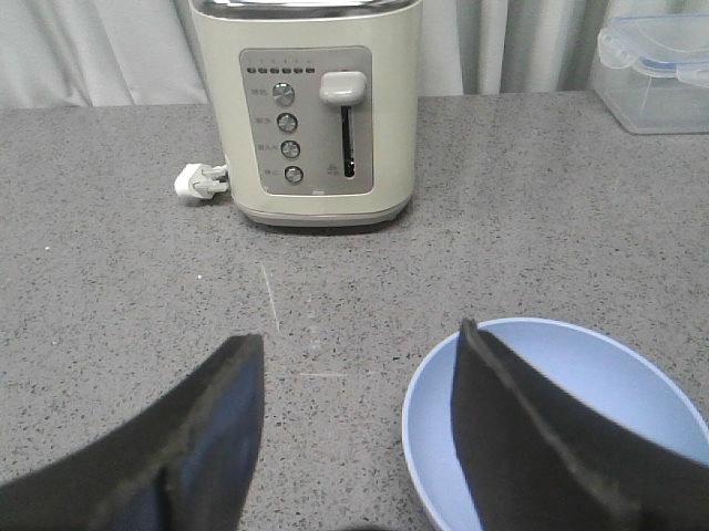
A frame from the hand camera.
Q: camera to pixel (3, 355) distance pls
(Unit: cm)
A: 35.6 centimetres
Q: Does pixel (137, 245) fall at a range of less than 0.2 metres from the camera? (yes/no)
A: No
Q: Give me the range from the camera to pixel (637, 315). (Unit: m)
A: 0.362 metres
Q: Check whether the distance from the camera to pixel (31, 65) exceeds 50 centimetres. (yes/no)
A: Yes
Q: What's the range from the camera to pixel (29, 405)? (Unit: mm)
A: 326 millimetres
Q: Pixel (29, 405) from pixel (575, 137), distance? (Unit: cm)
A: 50.6 centimetres
